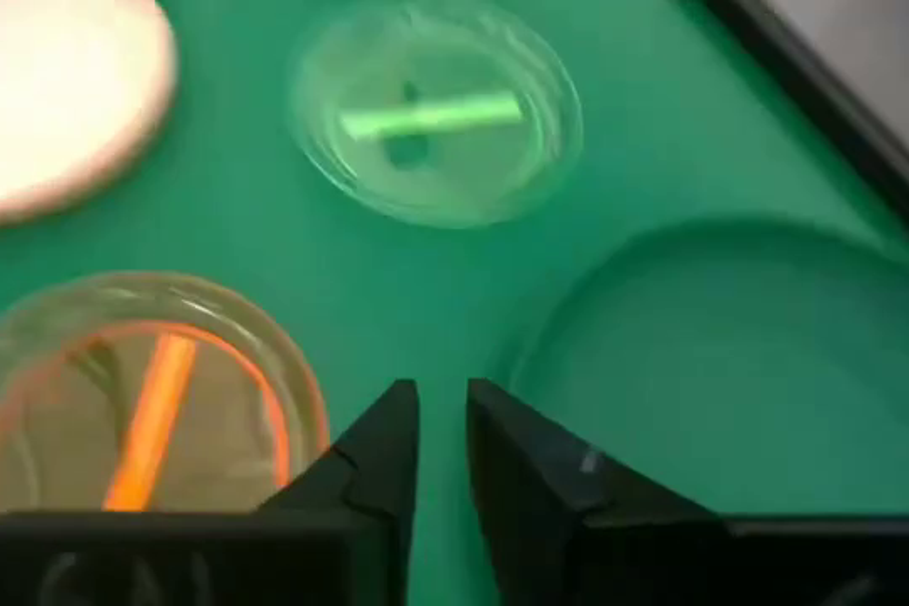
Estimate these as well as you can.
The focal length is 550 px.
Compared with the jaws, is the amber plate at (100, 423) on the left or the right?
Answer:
left
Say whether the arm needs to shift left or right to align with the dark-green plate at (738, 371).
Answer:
right
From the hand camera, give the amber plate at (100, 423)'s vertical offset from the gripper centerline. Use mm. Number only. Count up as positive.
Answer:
-68
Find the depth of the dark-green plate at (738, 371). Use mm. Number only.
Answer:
253
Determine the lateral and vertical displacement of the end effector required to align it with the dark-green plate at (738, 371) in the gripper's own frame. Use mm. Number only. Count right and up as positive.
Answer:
[152, -63]
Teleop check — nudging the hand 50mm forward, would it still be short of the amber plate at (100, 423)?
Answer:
Yes.
